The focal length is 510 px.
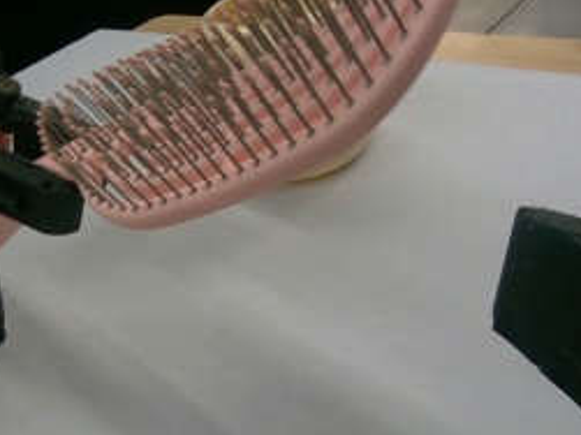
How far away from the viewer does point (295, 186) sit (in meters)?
0.324

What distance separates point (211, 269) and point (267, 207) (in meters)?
0.058

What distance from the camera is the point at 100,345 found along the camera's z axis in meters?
0.243

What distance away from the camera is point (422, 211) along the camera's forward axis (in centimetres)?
29.0

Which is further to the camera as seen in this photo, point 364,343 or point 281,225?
point 281,225

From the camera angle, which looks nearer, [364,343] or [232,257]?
[364,343]

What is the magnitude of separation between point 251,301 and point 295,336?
0.105ft

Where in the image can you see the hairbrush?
(267,109)

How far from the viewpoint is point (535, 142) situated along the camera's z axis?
32.5 cm

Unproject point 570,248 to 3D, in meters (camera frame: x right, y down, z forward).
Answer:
(0.042, 0.005, 0.084)

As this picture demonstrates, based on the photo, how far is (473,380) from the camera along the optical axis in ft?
0.684

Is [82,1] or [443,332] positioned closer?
[443,332]

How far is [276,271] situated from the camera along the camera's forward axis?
26.8cm

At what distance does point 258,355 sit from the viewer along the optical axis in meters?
0.229

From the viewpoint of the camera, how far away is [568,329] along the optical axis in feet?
0.279

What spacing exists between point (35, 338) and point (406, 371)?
0.188 metres

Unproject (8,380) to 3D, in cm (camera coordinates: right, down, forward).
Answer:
(-14.3, 8.3, 23.3)

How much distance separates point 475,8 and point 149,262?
235.8cm
